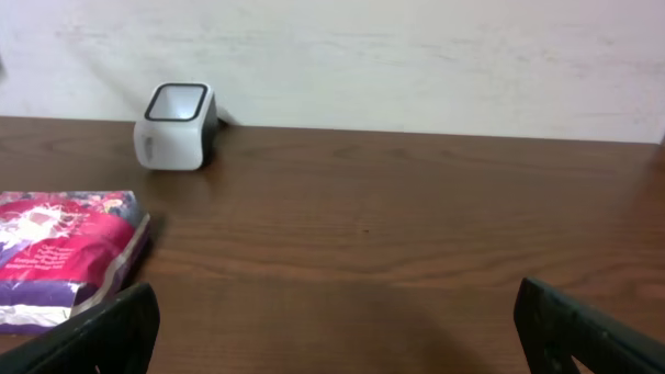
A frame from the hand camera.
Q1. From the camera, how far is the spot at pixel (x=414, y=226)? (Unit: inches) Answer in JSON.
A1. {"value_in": 15.5}

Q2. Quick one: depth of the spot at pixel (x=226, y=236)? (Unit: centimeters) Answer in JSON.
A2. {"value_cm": 36.9}

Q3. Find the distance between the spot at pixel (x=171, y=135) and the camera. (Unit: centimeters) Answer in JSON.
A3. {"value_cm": 44.4}

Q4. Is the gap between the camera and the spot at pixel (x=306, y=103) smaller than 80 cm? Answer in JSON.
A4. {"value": true}

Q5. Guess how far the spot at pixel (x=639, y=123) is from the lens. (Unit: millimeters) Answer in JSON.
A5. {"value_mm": 601}

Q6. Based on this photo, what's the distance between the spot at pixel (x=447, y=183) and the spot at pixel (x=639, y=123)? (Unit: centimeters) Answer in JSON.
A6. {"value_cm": 40.4}

